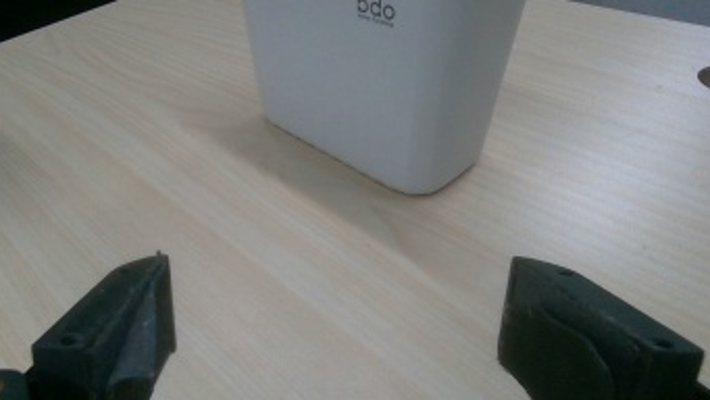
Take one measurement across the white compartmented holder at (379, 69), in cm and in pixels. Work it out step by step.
Physical size ≈ 13.7 cm
Opposite edges: (263, 96), (496, 96)
Apparent size = 496 − 263 = 233 px
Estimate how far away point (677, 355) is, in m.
0.062
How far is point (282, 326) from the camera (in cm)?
20.4
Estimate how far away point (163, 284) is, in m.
0.091
